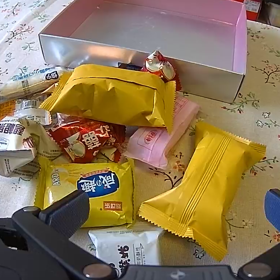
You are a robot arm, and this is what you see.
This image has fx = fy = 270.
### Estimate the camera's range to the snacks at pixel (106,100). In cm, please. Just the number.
21.7

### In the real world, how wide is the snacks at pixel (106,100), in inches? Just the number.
1.9

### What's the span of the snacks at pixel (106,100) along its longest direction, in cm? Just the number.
11.0

